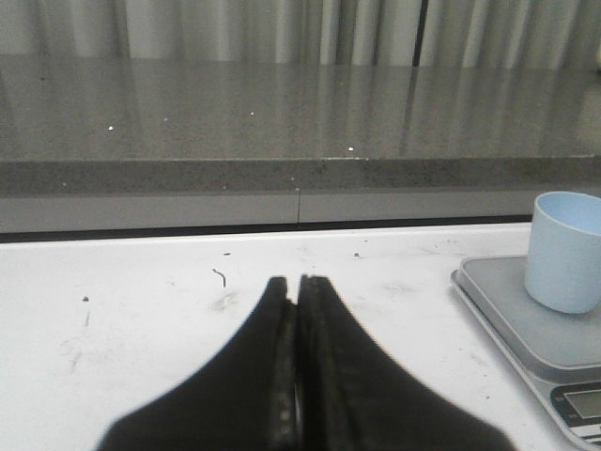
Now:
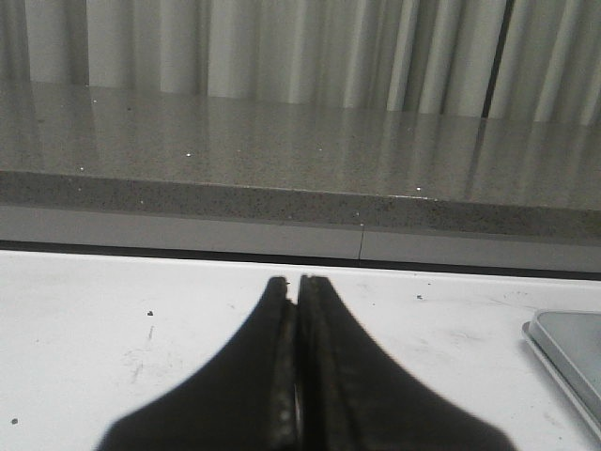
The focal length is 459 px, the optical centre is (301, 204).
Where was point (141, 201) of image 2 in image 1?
[62, 183]
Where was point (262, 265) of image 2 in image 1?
[198, 238]
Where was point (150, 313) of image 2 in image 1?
[86, 299]
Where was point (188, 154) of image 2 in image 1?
[110, 127]
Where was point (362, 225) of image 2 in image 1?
[297, 190]
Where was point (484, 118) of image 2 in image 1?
[414, 67]
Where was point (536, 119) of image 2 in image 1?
[464, 65]
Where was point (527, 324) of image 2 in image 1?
[455, 272]
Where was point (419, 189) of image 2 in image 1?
[351, 149]
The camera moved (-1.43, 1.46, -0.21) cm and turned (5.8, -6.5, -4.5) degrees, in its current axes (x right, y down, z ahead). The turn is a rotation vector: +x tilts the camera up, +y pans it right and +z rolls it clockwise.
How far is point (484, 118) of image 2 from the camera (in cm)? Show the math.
Same point in image 1: (414, 67)
Lens distortion: small
With the camera's turn undone = (414, 67) rotated by (-5.8, 6.5, 4.5) degrees = (476, 124)
Parallax in x = 476 - 484 = -8 px, too small to triangulate
Estimated depth ~ 111.5 cm
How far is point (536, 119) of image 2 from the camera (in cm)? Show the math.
Same point in image 1: (464, 65)
Lens distortion: small
With the camera's turn undone = (464, 65) rotated by (-5.8, 6.5, 4.5) degrees = (530, 124)
Parallax in x = 530 - 536 = -6 px, too small to triangulate
Estimated depth ~ 115.9 cm
